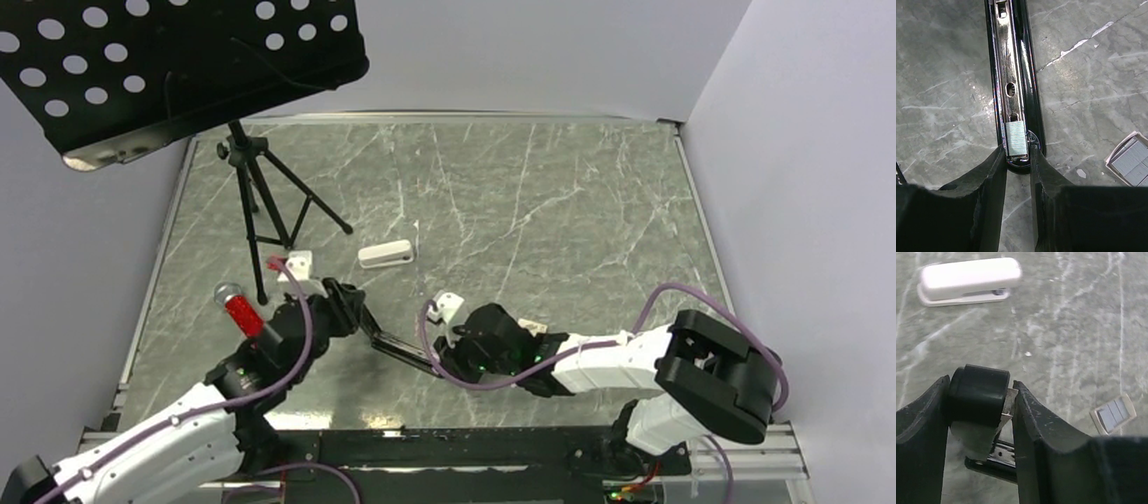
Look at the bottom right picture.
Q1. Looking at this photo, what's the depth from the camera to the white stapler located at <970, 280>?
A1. Roughly 27.1 centimeters.

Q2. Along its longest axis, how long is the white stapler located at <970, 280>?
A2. 10.9 centimeters end to end.

